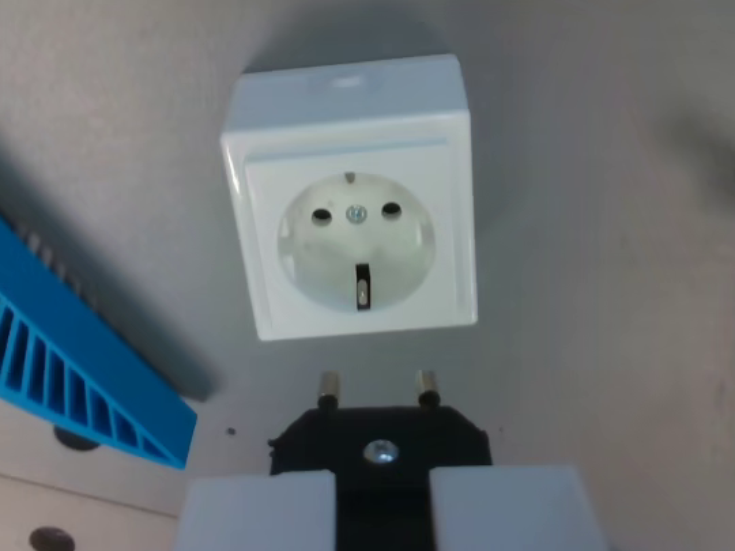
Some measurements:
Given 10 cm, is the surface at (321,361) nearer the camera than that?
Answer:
No
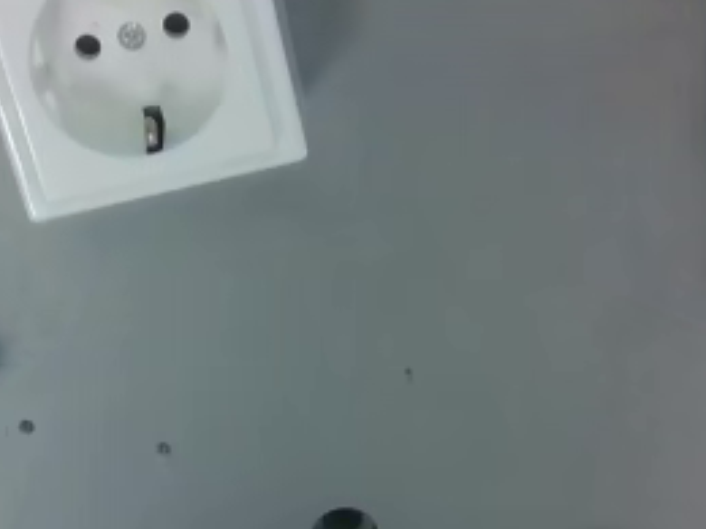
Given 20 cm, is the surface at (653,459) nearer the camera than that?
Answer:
No
